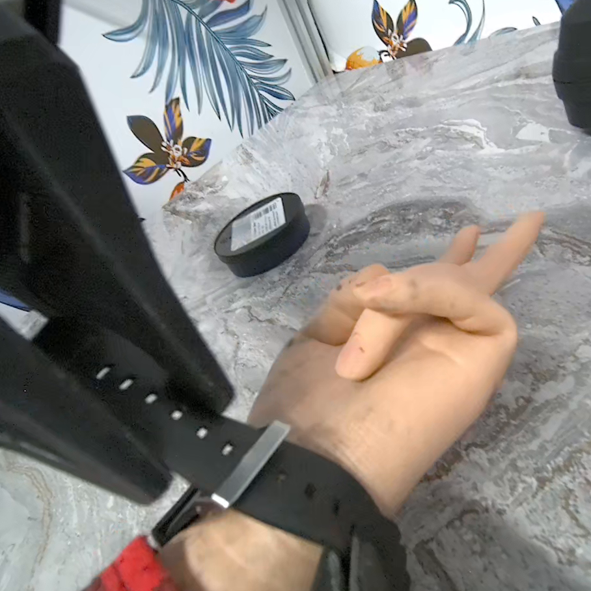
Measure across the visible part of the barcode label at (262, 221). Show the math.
Actual size ≈ 4.6 cm
Endpoints: (231, 237), (283, 211)
Size in pixels = sqrt((283 - 231)^2 + (237 - 211)^2) = 58 px
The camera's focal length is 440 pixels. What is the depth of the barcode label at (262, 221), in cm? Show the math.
Distance from the camera = focal length * actual size / size in pixels = 440 * 4.6 / 58 = 34.9 cm
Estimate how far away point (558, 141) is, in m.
0.297
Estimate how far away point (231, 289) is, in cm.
33.0
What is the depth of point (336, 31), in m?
0.713
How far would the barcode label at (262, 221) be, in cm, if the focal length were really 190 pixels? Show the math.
Distance from the camera = focal length * actual size / size in pixels = 190 * 4.6 / 58 = 15.1 cm
